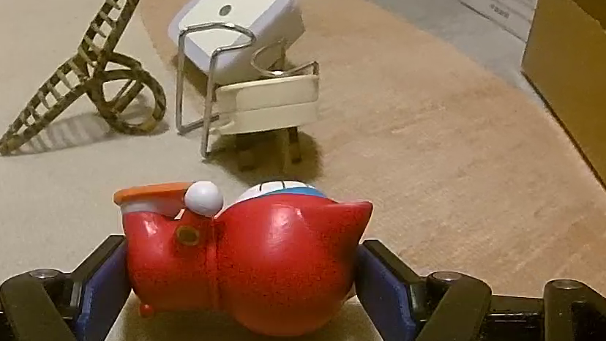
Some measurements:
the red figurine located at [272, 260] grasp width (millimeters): 32
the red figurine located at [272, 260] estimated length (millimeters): 53
